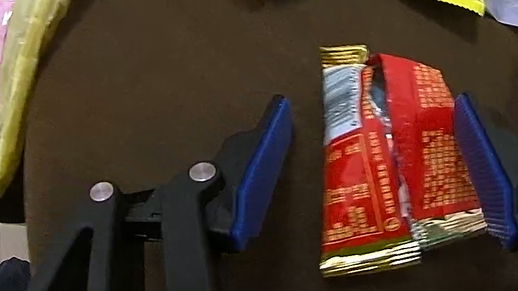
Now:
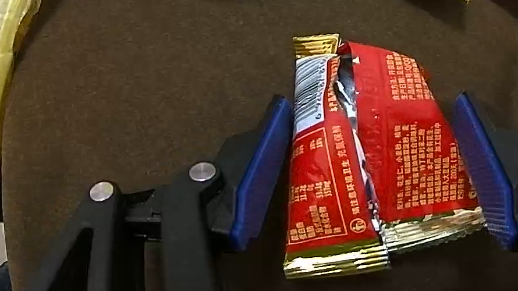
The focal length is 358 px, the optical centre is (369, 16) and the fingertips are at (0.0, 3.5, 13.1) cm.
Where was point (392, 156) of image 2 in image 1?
[420, 160]
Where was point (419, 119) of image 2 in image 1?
[444, 126]
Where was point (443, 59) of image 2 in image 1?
[458, 70]
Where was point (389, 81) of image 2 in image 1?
[417, 90]
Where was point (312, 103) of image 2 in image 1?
[346, 110]
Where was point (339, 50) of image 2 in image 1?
[368, 61]
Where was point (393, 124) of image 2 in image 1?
[422, 130]
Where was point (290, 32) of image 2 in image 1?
[318, 43]
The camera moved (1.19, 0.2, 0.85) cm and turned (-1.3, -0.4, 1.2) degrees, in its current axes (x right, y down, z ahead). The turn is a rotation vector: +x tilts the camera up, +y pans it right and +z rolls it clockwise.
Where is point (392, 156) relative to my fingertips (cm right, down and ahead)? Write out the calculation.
In image 1: (420, 160)
Lens distortion: small
With the camera's turn undone = (420, 160) rotated by (1.3, 0.4, -1.2) degrees = (425, 150)
Parallax in x = 425 - 392 = 33 px
Pixels from centre = 425 - 369 = 56 px
Depth = (focal length × move right - pixels from centre × move ahead) / parallax = (358 × 1.19 - 56 × 0.85) / 33 = (426.02 - 47.6) / 33 = 378.42 / 33 = 11.5 cm
Right of the camera ≈ 0.8 cm
Down from the camera ≈ 4.8 cm
From the fingertips = (right, down, depth) - fingertips = (0.8, 4.8, 11.5) - (0.0, 3.5, 13.1) = (0.8, 1.3, -1.6) cm
Between the fingers? yes
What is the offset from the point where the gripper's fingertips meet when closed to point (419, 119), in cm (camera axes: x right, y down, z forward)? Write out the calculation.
In image 1: (444, 126)
Lens distortion: too large to triangulate
Estimated depth ≈ 11.5 cm
Right of the camera = (x - centre x) × depth / focal length = (419 - 369) × 11.5 / 358 = 1.6 cm
Down from the camera = (y - centre y) × depth / focal length = (119 - 16) × 11.5 / 358 = 3.3 cm
From the fingertips = (right, down, depth) - fingertips = (1.6, 3.3, 11.5) - (0.0, 3.5, 13.1) = (1.6, -0.2, -1.6) cm
Between the fingers? yes
